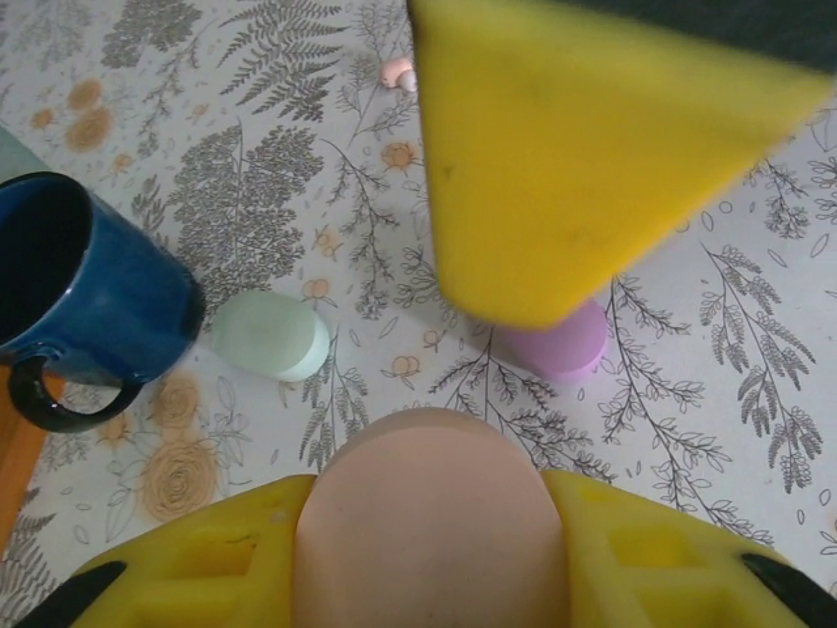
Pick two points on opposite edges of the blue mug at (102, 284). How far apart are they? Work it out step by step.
Physical size ≈ 9.8 cm
Edge pixels: (102, 203), (102, 421)
Size in pixels = 421 - 203 = 218 px
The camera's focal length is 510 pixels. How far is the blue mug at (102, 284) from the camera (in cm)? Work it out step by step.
Distance = focal length × physical size / size in pixels = 510 × 9.8 / 218 = 22.9 cm
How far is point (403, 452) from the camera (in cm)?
7.3
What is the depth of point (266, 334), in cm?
24.6
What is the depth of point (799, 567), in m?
0.19
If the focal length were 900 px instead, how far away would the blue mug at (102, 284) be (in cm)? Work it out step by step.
Distance = focal length × physical size / size in pixels = 900 × 9.8 / 218 = 40.5 cm
